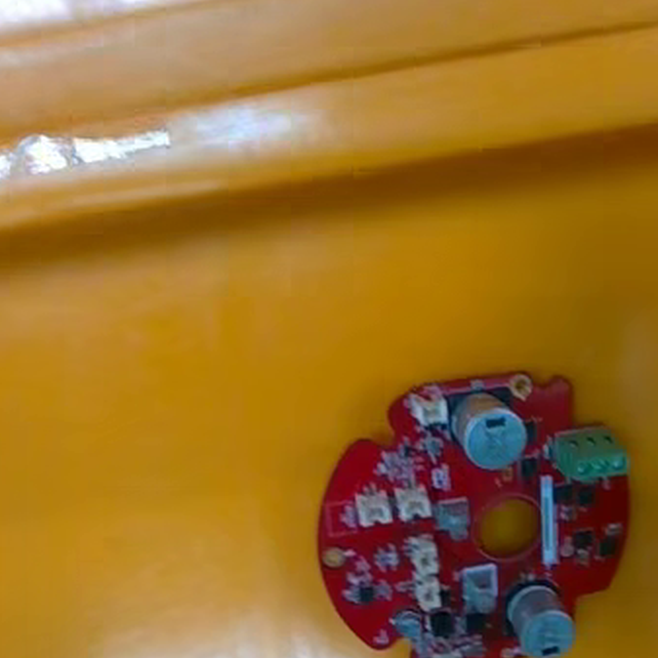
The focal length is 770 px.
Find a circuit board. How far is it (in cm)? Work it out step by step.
Pixel: (403, 535)
Endpoints: (319, 548), (627, 507)
Span in the image = √((627 − 319)² + (548 − 507)²) = 311 px
Real span ≈ 9.0 cm
Distance = focal length × real span ÷ span in the image = 770 × 9.0 ÷ 311 = 22.3 cm
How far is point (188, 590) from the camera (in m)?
0.231
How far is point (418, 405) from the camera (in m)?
0.197
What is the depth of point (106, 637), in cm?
23.5
